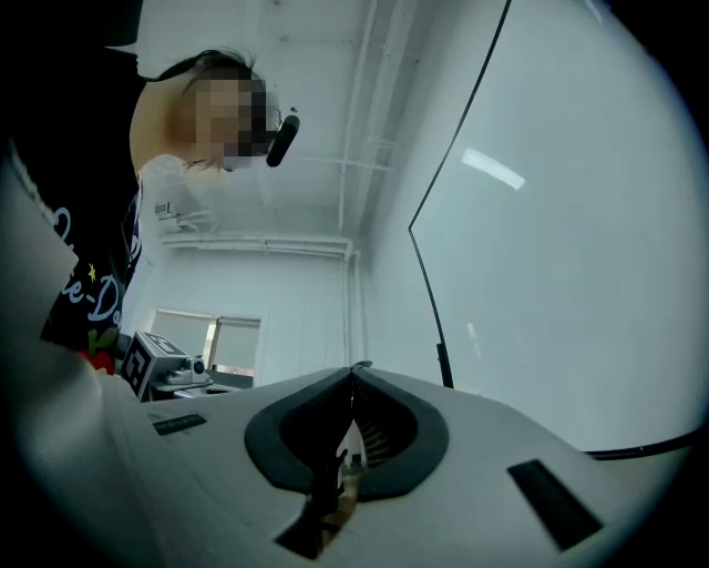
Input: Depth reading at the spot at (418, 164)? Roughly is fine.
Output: 1.2 metres
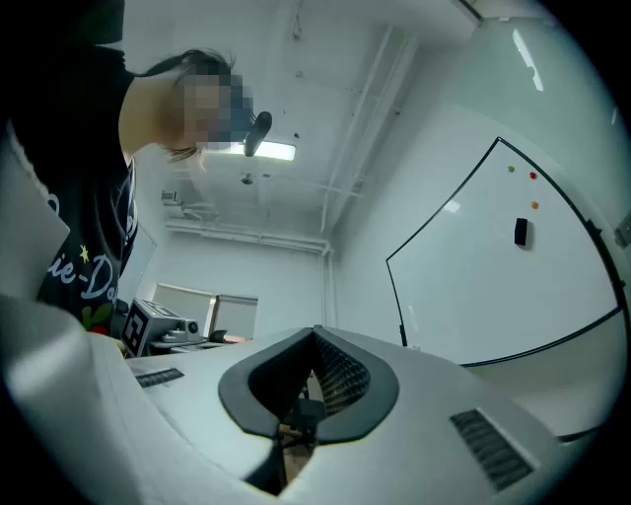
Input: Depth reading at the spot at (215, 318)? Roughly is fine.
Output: 2.0 metres
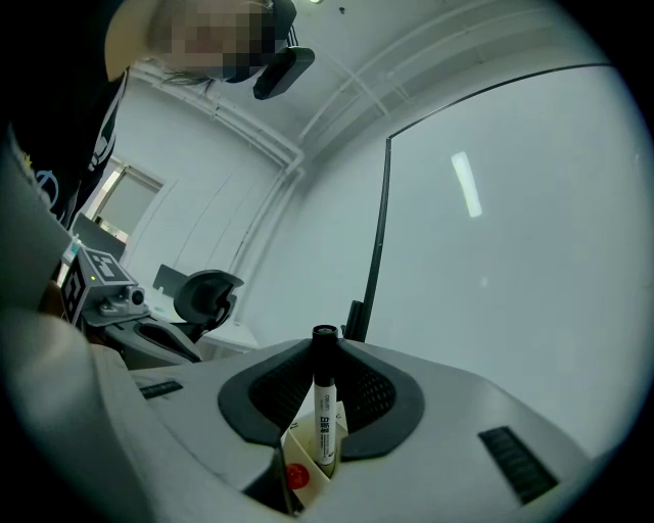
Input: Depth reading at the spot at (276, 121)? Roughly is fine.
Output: 1.7 metres
